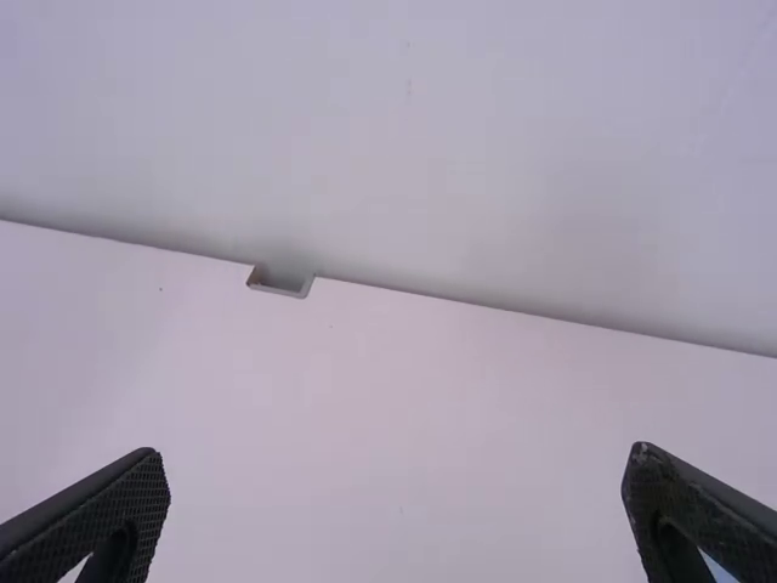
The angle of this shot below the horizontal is 49°.
